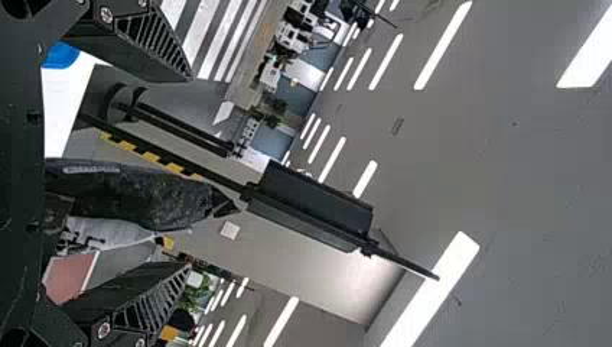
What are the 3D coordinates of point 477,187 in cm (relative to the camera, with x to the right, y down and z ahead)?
(126.8, 11.5, 231.5)

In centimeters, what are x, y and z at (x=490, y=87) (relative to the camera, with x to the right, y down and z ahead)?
(159.9, -73.6, 270.7)

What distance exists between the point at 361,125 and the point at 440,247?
3.587 metres

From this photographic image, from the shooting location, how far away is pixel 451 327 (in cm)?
197.0

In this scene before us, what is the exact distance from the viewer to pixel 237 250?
2.500 meters

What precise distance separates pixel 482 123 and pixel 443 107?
0.746 meters

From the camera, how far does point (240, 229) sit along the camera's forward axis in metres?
2.459

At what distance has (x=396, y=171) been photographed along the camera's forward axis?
361.2 cm

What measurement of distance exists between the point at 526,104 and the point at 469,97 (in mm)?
727

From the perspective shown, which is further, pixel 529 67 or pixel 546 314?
pixel 529 67

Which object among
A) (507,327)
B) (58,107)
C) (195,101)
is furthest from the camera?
(195,101)

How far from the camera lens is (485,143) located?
243.8 cm

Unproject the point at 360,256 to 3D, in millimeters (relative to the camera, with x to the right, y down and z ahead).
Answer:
(442, 703, 2590)

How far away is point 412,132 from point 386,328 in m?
2.180

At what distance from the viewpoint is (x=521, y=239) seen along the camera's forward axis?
1.799m

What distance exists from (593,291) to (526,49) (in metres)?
1.931

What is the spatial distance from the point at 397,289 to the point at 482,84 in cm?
197.8

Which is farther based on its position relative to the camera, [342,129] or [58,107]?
[342,129]

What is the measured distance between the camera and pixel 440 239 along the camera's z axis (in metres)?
2.423

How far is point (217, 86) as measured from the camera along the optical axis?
484.5cm

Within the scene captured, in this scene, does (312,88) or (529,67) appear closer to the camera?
(529,67)

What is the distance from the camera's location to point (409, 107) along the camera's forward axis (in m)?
4.071

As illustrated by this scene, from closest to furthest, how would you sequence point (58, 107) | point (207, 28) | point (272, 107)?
point (58, 107) < point (207, 28) < point (272, 107)
